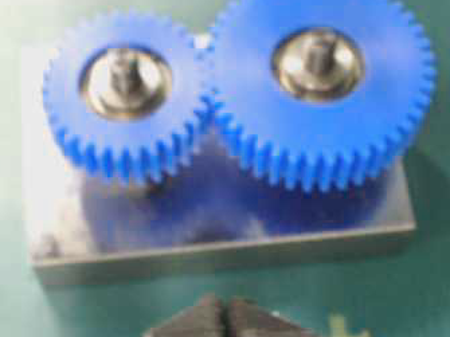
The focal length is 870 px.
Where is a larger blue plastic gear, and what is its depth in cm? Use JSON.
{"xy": [323, 147], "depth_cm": 30.0}
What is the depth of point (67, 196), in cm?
34.2
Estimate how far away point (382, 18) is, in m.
0.319
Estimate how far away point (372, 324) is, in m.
0.343
